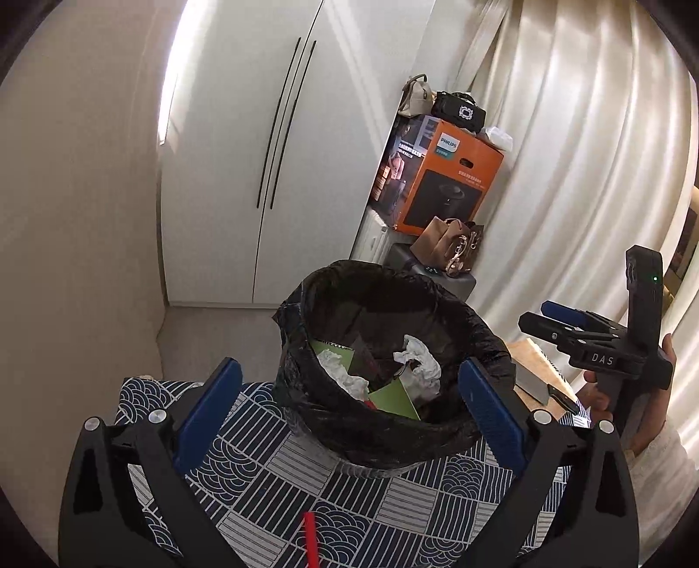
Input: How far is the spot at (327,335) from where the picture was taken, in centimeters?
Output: approx. 37 cm
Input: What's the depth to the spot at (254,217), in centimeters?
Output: approx. 117 cm
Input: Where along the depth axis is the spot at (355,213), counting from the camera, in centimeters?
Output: approx. 133 cm
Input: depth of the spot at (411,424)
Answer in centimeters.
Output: approx. 17 cm
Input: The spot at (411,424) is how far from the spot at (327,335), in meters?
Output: approx. 0.21 m
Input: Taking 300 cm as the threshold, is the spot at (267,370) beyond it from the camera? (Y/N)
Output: N
